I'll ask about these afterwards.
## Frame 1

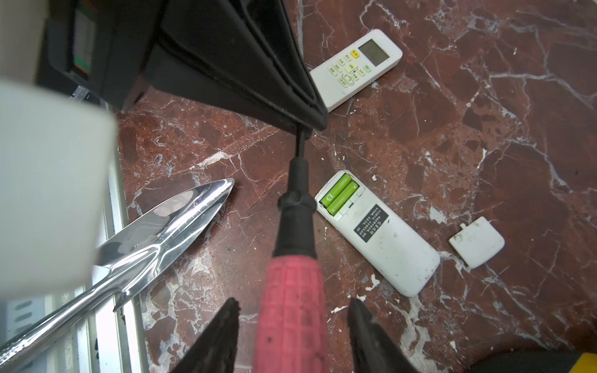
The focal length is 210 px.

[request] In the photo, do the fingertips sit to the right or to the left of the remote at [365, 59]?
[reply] left
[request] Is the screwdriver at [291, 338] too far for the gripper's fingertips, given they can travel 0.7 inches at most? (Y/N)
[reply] Y
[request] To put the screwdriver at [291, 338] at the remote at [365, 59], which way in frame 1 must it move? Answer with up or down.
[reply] up
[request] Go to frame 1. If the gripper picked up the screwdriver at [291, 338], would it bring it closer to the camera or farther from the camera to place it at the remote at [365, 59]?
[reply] farther
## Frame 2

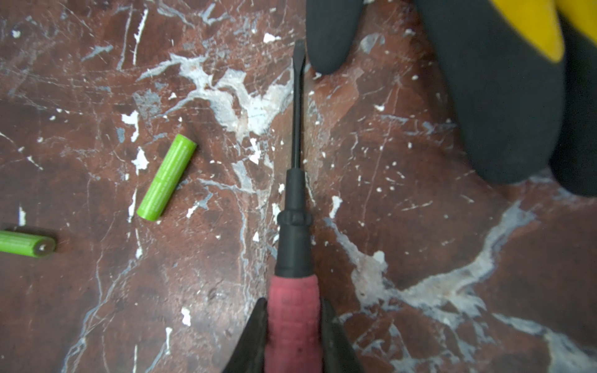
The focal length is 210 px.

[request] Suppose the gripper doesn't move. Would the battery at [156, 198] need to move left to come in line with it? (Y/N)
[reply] N
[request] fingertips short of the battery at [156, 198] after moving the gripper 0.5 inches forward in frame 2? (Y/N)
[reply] Y
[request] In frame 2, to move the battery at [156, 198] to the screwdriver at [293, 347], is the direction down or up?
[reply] down
